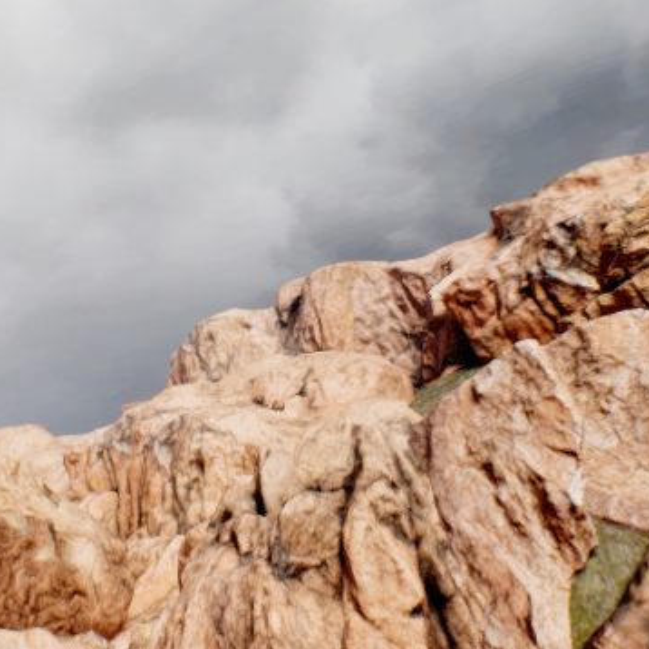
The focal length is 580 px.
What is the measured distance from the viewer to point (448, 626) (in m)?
18.2

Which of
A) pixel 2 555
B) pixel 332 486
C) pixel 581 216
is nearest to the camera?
pixel 332 486

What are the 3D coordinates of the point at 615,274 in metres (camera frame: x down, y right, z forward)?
(-2.05, 10.62, 23.08)

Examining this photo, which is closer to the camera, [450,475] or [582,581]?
[582,581]

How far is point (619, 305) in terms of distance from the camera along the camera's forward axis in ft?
74.8

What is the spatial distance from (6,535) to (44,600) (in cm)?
513

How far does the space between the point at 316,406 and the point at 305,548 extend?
61.4 m

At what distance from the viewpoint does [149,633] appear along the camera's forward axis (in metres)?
26.2

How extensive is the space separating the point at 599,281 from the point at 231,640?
62.3ft

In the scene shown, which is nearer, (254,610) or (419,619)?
(419,619)

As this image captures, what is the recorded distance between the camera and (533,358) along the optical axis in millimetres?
19350

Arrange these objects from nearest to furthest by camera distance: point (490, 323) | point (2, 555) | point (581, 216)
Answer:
point (2, 555) → point (581, 216) → point (490, 323)

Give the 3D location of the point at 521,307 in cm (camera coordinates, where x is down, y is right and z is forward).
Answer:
(-260, 2289, 7319)

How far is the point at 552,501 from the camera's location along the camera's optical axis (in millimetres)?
17525

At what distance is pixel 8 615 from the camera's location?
126ft

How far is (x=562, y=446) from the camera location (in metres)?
17.9

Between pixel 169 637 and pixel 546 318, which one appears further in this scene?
pixel 546 318

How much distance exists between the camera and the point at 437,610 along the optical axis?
61.3 ft

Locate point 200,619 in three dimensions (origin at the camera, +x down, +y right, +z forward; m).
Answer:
(9.16, -4.09, 19.49)

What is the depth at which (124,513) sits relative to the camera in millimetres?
71259

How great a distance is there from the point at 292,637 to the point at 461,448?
7589mm

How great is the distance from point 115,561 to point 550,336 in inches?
2035

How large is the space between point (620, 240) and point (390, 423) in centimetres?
1117
